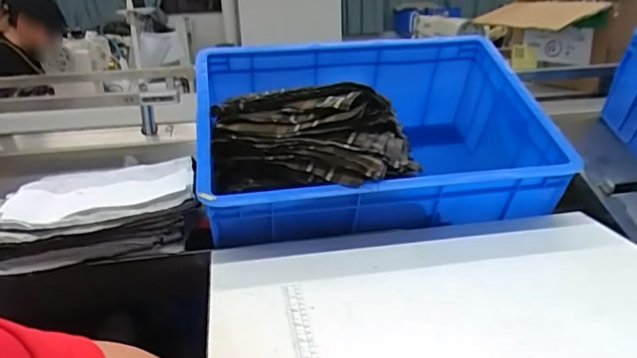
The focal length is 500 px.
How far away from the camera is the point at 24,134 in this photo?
1.007 meters

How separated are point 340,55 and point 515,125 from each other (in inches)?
12.57

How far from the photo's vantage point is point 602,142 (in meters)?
1.065

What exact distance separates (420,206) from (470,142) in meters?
0.374

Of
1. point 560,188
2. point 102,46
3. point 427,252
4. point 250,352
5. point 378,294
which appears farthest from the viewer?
point 102,46

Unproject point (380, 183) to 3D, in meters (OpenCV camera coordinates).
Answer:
(0.079, 0.005, 0.638)

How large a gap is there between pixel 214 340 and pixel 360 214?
264mm

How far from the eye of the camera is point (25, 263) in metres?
0.615

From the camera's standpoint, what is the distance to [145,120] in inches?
38.16

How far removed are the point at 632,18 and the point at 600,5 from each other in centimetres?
11.8

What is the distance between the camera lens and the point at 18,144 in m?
1.011

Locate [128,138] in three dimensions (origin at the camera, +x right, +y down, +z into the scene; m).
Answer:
(-0.373, -0.080, 0.984)

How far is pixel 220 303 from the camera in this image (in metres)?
0.539

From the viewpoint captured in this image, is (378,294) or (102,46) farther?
(102,46)

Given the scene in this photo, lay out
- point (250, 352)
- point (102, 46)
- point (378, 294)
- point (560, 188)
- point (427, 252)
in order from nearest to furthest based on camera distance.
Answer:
1. point (250, 352)
2. point (378, 294)
3. point (427, 252)
4. point (560, 188)
5. point (102, 46)

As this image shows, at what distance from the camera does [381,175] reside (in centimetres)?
64.1

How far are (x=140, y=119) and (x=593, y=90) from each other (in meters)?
1.003

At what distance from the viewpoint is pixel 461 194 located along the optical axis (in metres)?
0.684

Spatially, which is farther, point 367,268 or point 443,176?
point 443,176

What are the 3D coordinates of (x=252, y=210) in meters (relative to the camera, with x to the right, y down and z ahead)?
(-0.083, 0.040, 0.631)

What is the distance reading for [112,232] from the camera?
640 millimetres

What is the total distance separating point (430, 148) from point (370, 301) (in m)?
0.518

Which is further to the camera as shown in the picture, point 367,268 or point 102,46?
point 102,46
